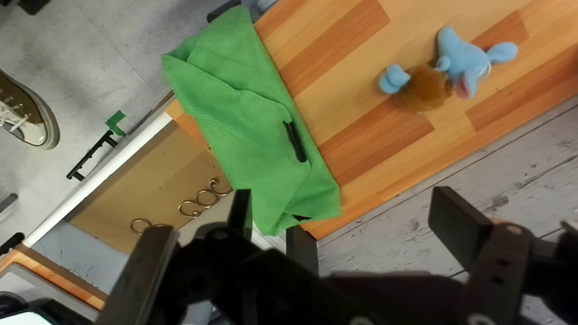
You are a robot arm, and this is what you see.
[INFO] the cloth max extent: 23.2 cm.
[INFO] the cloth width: 9.8 cm.
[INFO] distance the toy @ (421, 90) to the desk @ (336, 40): 8.7 cm.
